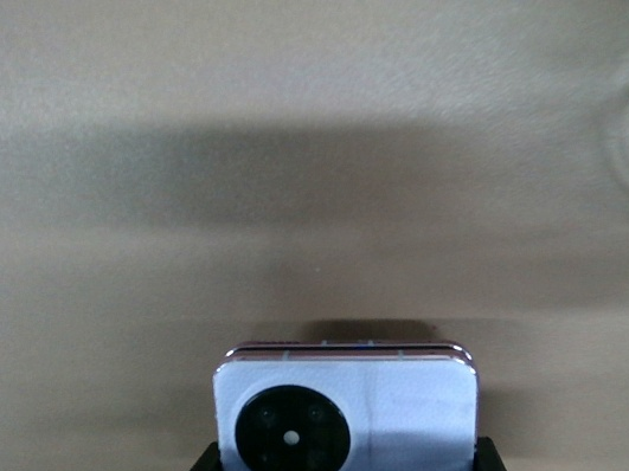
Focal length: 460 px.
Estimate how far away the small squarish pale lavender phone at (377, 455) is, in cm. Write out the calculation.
True size ≈ 7.1 cm
Endpoints: (220, 455), (473, 455)
Size in the image = 473 - 220 = 253 px
Depth = focal length * true size / size in the image = 460 * 7.1 / 253 = 12.9 cm
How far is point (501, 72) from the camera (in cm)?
12.9
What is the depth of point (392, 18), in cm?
12.6
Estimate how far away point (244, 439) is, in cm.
12.5
